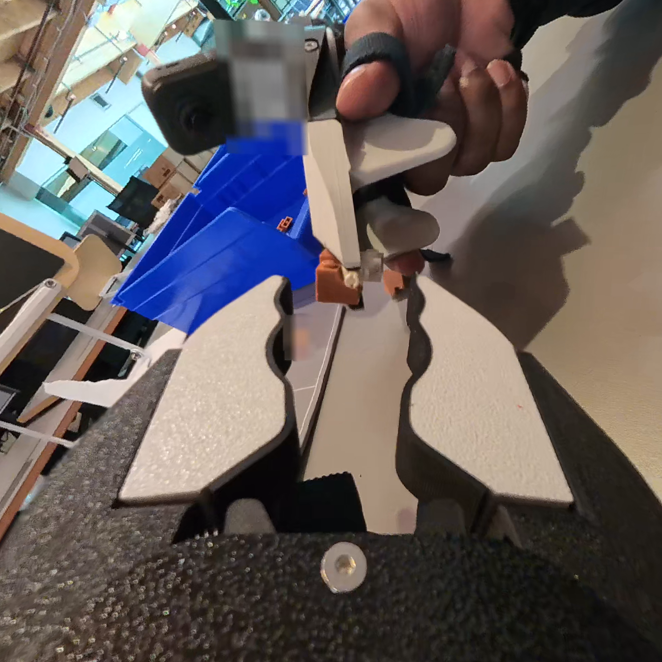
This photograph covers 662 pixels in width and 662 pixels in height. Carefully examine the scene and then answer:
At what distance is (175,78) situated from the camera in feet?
0.629

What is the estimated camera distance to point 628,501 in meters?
0.060

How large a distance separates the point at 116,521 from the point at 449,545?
0.050 metres

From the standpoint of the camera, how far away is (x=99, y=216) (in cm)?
276.5

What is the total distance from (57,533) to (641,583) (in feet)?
0.274

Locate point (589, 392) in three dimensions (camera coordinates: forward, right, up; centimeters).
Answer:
(13.9, 9.9, -2.3)

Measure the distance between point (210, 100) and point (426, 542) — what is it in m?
0.232

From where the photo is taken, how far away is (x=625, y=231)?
0.160 metres

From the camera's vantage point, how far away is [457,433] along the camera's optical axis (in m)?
0.072

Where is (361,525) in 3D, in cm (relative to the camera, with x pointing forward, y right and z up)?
(17.9, 1.5, -9.0)

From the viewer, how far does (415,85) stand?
15.3 centimetres

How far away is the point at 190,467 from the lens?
0.068m

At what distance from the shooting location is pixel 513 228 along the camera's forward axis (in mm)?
210

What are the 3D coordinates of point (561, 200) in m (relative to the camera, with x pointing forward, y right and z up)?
(0.195, 0.127, 0.072)

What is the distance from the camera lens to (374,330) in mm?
249

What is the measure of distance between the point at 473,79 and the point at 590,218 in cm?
8.8

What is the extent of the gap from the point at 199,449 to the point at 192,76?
203 millimetres
